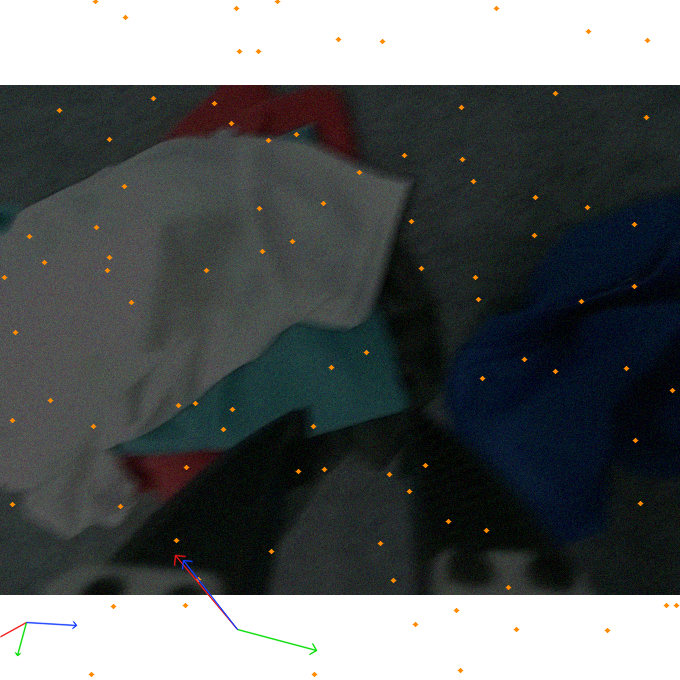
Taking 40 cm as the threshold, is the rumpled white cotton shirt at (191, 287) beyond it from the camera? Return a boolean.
False
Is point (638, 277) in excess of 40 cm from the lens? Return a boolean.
False
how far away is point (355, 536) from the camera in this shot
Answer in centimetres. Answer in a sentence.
The camera is separated from point (355, 536) by 28.6 cm.
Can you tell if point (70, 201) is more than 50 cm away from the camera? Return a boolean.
False
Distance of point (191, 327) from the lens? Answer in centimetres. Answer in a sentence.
From where the picture was taken, point (191, 327) is about 21.0 cm away.
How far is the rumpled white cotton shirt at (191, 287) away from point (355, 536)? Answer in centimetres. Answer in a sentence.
Taking depth into account, the rumpled white cotton shirt at (191, 287) and point (355, 536) are 17.5 cm apart.
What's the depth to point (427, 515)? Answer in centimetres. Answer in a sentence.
Point (427, 515) appears at a camera distance of 9.0 cm.
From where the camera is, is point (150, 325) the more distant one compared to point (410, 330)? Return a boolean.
False
